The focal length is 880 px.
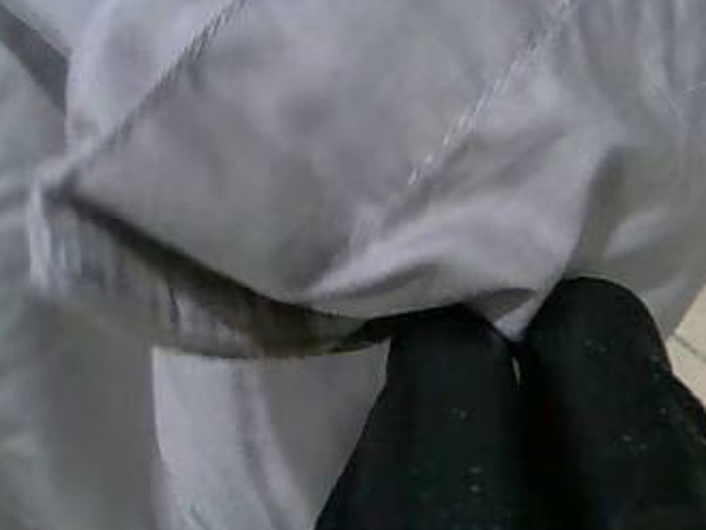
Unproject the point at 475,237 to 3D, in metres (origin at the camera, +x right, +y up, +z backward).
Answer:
(0.011, 0.003, -0.078)

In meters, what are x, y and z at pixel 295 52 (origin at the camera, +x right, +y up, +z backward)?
(-0.005, 0.019, -0.080)

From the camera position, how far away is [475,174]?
8.1cm

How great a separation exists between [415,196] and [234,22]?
0.073ft

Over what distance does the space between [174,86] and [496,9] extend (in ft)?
0.11

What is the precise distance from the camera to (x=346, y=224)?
0.263 feet

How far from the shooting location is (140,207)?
0.08 metres

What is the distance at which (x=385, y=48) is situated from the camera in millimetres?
82

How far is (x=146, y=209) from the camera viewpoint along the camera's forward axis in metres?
0.08

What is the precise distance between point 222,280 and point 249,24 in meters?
0.02

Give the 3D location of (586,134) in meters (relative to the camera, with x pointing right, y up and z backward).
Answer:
(0.024, 0.013, -0.085)

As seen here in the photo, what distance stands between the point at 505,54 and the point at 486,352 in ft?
0.10

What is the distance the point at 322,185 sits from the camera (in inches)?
3.13

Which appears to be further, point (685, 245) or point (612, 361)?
point (685, 245)

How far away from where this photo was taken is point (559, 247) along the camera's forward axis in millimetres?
80

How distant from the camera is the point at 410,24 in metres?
0.08

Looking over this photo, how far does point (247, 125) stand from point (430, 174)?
0.056 ft

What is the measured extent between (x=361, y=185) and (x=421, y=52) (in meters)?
0.01

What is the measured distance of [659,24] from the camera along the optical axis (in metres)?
0.10
